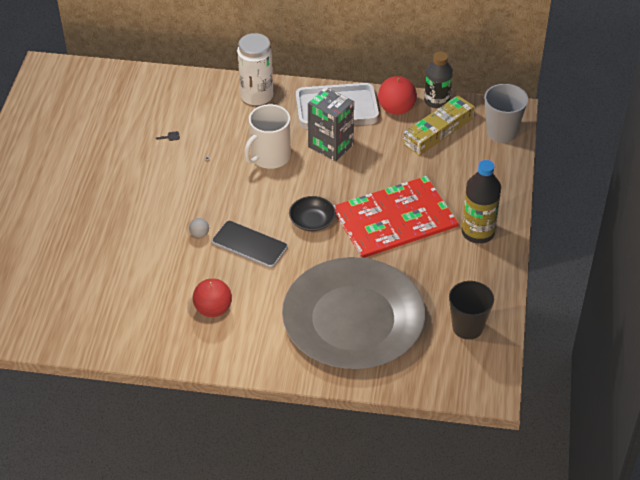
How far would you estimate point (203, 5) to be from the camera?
10.447 feet

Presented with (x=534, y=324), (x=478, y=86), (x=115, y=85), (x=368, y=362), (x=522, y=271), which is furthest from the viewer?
(x=534, y=324)

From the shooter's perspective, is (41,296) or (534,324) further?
(534,324)

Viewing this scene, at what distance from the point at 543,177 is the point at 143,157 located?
1.596 m

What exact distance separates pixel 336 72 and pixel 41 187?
0.869 metres

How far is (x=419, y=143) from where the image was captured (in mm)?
2775

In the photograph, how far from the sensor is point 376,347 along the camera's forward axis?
8.062 feet

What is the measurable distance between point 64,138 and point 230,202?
40.8 cm

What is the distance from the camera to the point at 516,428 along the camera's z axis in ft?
7.784

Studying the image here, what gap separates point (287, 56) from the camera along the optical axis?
10.708ft

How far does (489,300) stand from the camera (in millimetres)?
2448

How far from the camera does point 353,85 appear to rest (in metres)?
2.922

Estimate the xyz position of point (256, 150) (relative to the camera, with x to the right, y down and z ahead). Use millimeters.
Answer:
(-131, -184, 2753)

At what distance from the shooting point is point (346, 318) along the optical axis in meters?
2.505

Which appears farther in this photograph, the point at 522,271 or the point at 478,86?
the point at 478,86

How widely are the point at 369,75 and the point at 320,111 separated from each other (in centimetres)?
58.6

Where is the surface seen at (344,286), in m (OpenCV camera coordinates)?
(0.047, 0.089, 2.558)
